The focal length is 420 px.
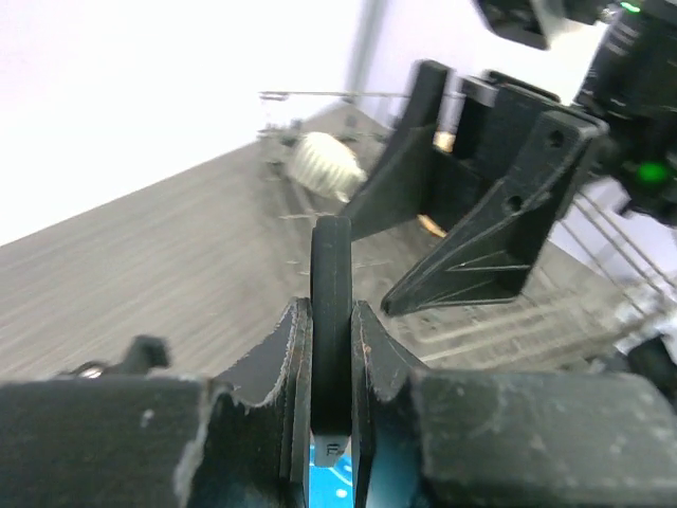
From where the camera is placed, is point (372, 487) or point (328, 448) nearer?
point (372, 487)

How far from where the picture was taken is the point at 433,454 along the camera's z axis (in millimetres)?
35

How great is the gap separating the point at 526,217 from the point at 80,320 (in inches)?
20.72

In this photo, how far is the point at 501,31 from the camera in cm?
21.5

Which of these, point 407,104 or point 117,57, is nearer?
point 407,104

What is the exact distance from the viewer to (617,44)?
0.225 m

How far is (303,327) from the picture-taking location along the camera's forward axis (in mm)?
110

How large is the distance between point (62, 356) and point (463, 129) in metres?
0.501

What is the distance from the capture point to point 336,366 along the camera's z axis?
120 millimetres

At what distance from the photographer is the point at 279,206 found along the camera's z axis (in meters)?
0.714

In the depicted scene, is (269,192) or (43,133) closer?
(43,133)

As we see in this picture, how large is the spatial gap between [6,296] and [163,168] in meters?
0.324

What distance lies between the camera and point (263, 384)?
0.073 m

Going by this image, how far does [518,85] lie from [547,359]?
0.517 m

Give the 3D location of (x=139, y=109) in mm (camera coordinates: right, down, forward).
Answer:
(-312, -228, 641)

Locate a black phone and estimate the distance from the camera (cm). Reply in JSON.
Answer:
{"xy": [330, 265], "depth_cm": 13.4}

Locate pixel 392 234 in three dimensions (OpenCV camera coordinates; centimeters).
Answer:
(9.3, -3.8, 72.2)

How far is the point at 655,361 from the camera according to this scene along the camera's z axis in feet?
1.615
